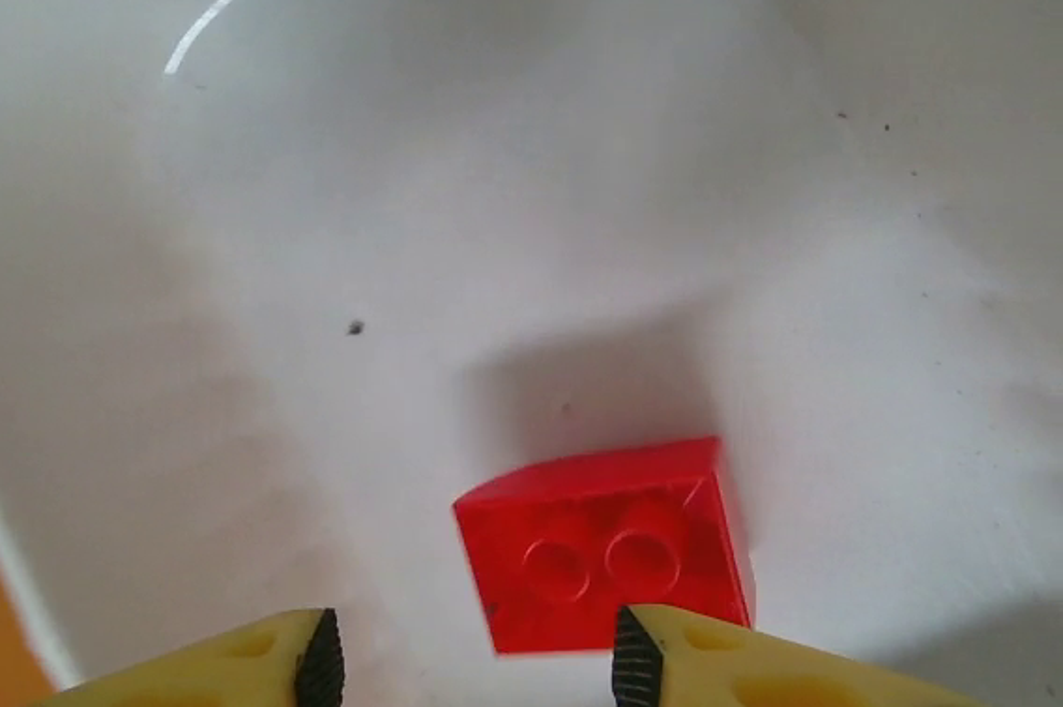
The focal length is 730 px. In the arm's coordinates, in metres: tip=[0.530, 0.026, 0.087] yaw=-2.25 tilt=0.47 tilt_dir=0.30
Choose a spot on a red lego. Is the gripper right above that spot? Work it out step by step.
Red lego: pixel (614, 547)
Going straight down, the gripper lands at: (561, 528)
Offset right in the image ≈ 0.010 m
Offset up in the image ≈ -0.002 m
Image right, in the arm's axes = (cos(yaw), sin(yaw)) = (cos(-2.25), sin(-2.25)) = (-0.628, -0.778)
Image up, in the arm's axes = (-sin(yaw), cos(yaw)) = (0.778, -0.628)
Move = offset right × image right + offset up × image up = 0.010 × (-0.628, -0.778) + (-0.002) × (0.778, -0.628) = (-0.008, -0.007) m
Target = tip + move = (0.530, 0.026) + (-0.008, -0.007) = (0.522, 0.019) m
Length of the move = √((-0.008)² + (-0.007)²) = 0.011 m
Lined up (within 0.02 m)? 0.011 < 0.02, so yes
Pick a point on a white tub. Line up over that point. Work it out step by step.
White tub: pixel (521, 195)
Going straight down, the gripper lands at: (561, 528)
Offset right in the image ≈ -0.014 m
Offset up in the image ≈ 0.058 m
Image right, in the arm's axes = (cos(yaw), sin(yaw)) = (cos(-2.25), sin(-2.25)) = (-0.628, -0.778)
Image up, in the arm's axes = (-sin(yaw), cos(yaw)) = (0.778, -0.628)
Move = offset right × image right + offset up × image up = -0.014 × (-0.628, -0.778) + 0.058 × (0.778, -0.628) = (0.054, -0.026) m
Target = tip + move = (0.530, 0.026) + (0.054, -0.026) = (0.584, 0.000) m
Length of the move = √(0.054² + (-0.026)²) = 0.060 m
Already lined up (within 0.02 m)? 0.060 ≥ 0.02, so no
